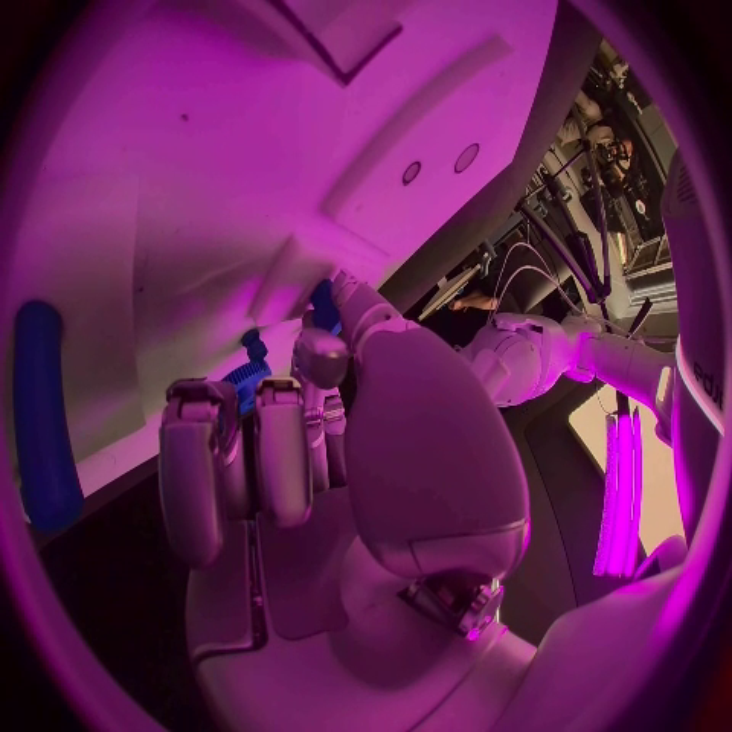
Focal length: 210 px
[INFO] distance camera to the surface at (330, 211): 84 millimeters
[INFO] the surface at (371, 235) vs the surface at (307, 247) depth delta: 26 millimeters
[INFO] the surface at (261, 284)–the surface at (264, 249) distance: 21 millimeters
